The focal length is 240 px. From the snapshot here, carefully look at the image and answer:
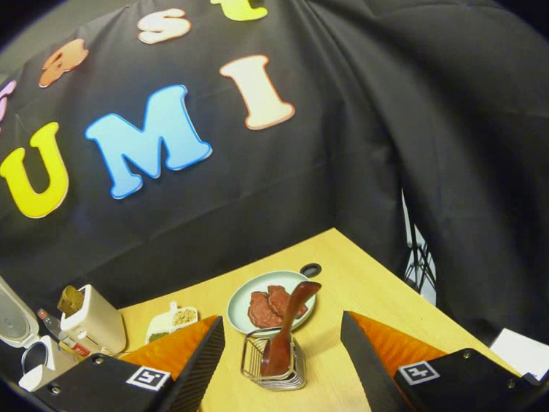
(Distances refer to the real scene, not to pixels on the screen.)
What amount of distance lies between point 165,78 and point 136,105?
134mm

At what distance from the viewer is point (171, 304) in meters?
0.56

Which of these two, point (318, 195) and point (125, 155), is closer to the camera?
point (125, 155)

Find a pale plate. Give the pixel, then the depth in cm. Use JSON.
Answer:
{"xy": [240, 302], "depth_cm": 51.1}

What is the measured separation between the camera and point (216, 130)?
2.251ft

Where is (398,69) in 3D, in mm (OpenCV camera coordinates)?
(369, -479, 525)

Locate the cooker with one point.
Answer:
[19, 336]

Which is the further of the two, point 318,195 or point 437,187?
point 318,195

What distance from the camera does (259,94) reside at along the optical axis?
68.1cm

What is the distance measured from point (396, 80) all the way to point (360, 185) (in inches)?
16.81

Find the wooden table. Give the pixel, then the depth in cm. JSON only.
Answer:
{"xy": [380, 295], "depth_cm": 41.2}

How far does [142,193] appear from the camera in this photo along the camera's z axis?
25.89 inches

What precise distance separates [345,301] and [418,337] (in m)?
0.18

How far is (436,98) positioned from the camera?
0.47 metres

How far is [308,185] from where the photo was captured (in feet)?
2.52

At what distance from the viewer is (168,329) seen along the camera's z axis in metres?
0.46

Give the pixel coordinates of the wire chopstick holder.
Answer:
(297, 373)

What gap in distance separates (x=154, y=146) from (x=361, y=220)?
0.75 m

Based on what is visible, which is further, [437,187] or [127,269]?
[127,269]

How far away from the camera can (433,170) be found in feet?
1.84

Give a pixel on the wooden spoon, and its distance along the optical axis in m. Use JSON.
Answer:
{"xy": [286, 321], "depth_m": 0.281}

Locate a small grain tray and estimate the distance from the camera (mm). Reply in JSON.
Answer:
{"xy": [172, 316], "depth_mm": 513}

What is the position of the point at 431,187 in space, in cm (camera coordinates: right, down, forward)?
(46.0, -7.1, 57.9)
